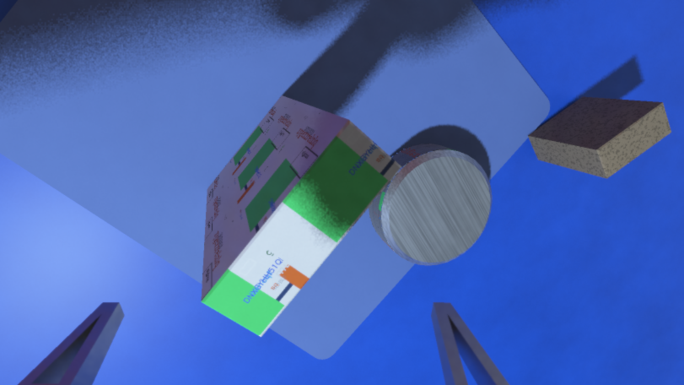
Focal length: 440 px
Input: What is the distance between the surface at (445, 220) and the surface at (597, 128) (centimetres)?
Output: 12.0
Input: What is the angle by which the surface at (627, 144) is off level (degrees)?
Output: 0
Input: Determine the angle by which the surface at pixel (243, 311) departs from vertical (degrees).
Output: 90
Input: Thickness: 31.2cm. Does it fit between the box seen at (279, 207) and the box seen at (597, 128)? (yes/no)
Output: No.
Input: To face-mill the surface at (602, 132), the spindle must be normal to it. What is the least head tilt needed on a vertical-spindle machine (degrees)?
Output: 90
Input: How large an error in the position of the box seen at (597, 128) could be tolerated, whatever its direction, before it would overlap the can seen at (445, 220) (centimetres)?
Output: 5.7
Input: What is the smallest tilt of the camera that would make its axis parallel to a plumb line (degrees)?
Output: 22
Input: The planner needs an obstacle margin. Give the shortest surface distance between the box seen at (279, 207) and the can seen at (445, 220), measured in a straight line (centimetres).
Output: 6.1
